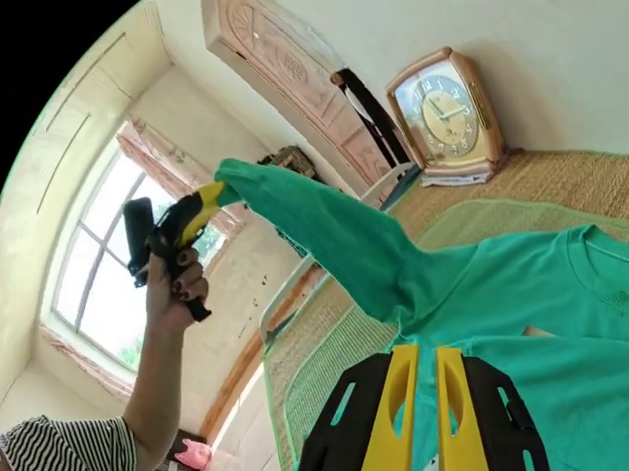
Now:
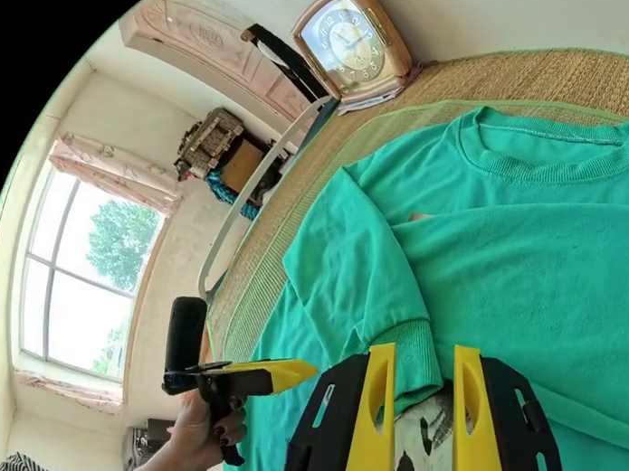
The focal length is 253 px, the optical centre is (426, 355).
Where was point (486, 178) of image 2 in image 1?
[600, 307]
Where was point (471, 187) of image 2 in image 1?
[587, 314]
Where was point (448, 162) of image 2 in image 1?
[559, 278]
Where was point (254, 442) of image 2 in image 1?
out of view
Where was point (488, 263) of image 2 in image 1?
[602, 395]
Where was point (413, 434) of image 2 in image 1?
out of view
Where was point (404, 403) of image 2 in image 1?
out of view
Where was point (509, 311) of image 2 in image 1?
[618, 440]
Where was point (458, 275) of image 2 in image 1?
[576, 401]
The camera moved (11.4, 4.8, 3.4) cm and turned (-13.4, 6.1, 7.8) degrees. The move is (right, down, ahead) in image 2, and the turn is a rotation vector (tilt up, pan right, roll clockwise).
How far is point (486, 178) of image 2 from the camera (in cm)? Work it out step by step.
In image 1: (600, 307)
Lens distortion: too large to triangulate
Estimated depth ≈ 24.9 cm
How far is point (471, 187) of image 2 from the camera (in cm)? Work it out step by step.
In image 1: (587, 314)
Lens distortion: too large to triangulate
Estimated depth ≈ 25.8 cm
